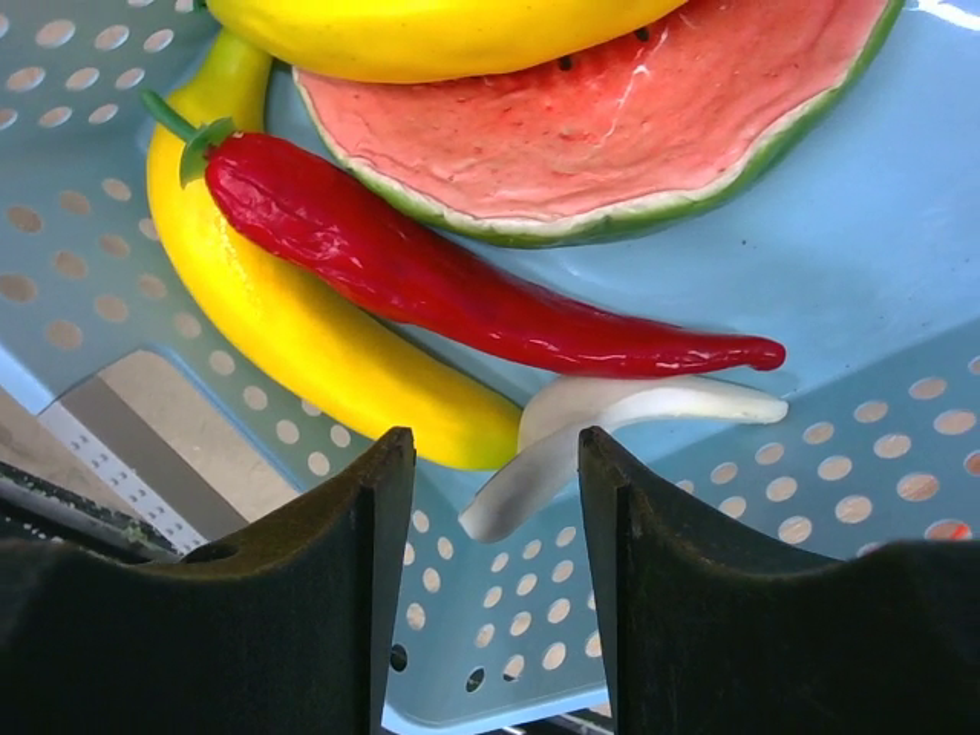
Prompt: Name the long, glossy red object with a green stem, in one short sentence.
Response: It is a red chilli pepper, apparently an artificial one.

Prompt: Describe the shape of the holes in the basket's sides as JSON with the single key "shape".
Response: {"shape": "oval"}

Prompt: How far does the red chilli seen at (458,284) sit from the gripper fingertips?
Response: Around 4.5 centimeters.

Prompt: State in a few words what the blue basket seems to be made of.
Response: Smooth, moulded plastic

